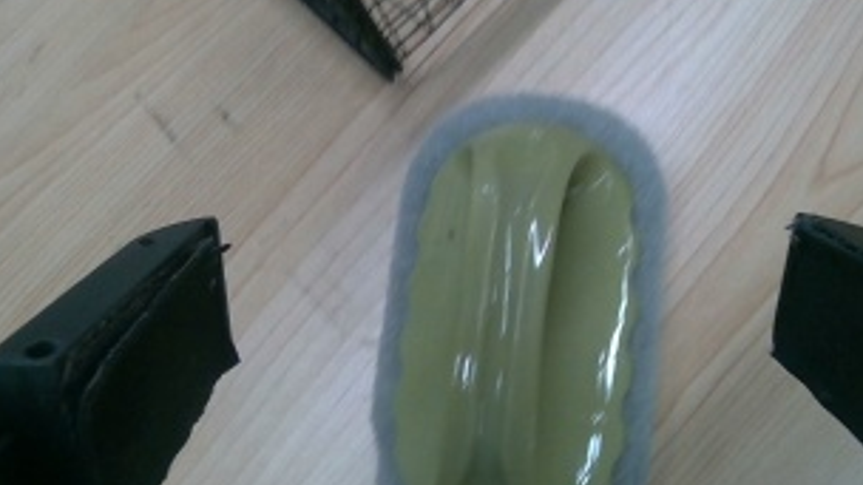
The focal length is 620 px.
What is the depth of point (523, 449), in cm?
14.9
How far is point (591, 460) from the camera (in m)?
0.16
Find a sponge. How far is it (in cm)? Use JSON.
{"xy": [515, 367], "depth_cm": 15.1}
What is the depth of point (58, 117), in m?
0.25
